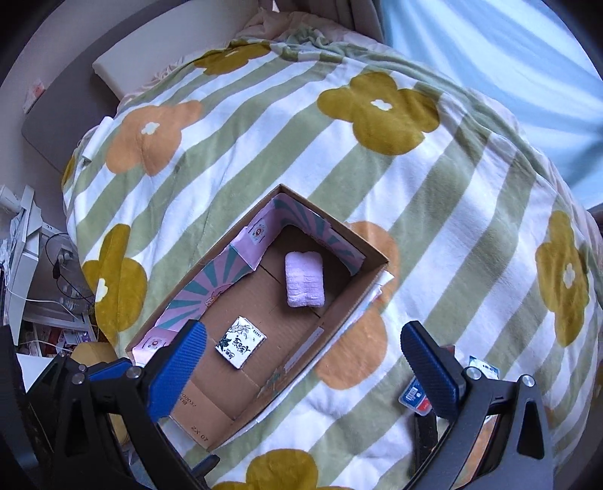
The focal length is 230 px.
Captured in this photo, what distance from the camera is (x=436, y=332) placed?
30.1 cm

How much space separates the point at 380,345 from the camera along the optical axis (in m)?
0.305

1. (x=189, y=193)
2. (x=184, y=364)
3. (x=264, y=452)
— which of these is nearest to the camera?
(x=184, y=364)

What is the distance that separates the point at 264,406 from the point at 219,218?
0.303 meters

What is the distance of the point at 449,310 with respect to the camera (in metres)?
0.304

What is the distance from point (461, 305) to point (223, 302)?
1.251 ft

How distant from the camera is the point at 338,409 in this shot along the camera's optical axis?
11.22 inches

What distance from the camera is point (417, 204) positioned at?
13.60 inches

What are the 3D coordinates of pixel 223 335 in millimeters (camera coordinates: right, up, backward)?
(-120, -119, -323)

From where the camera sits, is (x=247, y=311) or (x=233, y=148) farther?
(x=233, y=148)

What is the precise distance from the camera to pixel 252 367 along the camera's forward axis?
30.7 cm

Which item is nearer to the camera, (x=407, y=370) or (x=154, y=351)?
(x=154, y=351)

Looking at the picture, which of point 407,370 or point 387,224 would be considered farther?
point 387,224

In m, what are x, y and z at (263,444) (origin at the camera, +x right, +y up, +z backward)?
(-0.059, -0.283, -0.262)

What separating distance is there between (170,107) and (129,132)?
0.444 feet

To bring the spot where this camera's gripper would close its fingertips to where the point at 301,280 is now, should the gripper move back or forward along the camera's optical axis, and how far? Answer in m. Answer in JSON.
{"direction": "forward", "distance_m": 0.174}

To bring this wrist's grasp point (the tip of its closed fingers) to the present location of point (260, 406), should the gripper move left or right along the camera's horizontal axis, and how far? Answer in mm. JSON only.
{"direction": "left", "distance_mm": 46}

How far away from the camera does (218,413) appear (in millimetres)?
262

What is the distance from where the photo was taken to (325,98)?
1.347 feet

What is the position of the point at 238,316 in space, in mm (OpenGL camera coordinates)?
(-96, -89, -333)

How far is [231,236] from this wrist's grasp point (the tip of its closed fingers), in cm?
17.7

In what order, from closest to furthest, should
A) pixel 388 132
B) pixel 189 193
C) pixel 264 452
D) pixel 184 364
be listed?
pixel 184 364
pixel 264 452
pixel 388 132
pixel 189 193

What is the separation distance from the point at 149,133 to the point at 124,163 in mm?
92

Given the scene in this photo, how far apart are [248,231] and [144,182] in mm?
338

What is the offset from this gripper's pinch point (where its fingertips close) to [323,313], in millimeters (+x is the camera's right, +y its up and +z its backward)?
(30, -44, -196)

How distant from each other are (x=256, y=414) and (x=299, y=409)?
11.0cm

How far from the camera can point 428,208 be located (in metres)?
0.339
